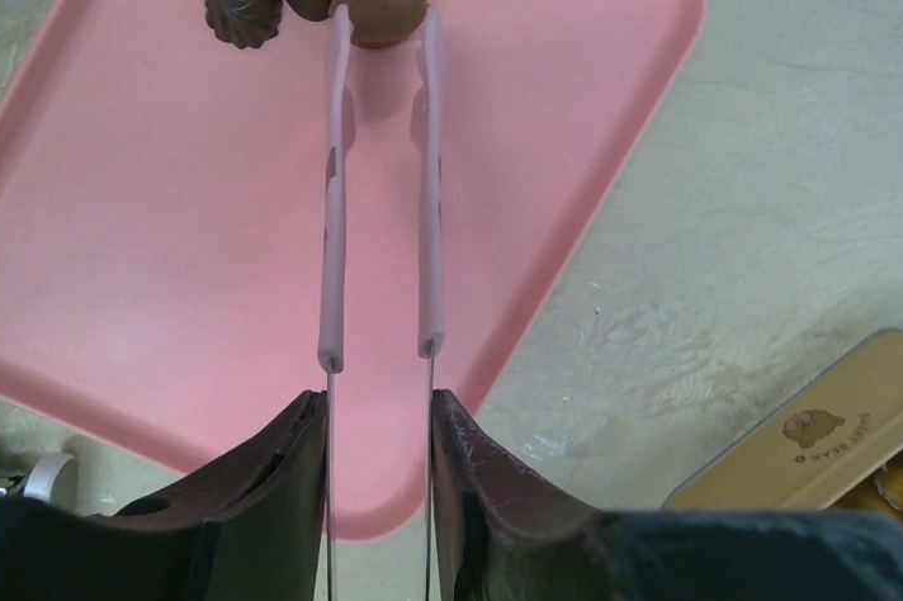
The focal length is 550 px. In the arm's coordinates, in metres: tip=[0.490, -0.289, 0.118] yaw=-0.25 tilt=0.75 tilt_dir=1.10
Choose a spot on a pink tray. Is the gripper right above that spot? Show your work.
Pink tray: pixel (114, 279)
Where the gripper would land: (347, 345)
Error right in the image ≈ -0.093 m
Error up in the image ≈ 0.029 m
Image right, in the arm's axes = (cos(yaw), sin(yaw)) = (cos(-0.25), sin(-0.25)) = (0.969, -0.247)
Image up, in the arm's axes = (-sin(yaw), cos(yaw)) = (0.247, 0.969)
Move = error right × image right + error up × image up = -0.093 × (0.969, -0.247) + 0.029 × (0.247, 0.969) = (-0.083, 0.051) m
Goal = tip + move = (0.490, -0.289) + (-0.083, 0.051) = (0.407, -0.238) m
Length of the move = √((-0.083)² + 0.051²) = 0.097 m
Lined up (within 0.02 m)? 0.097 ≥ 0.02, so no
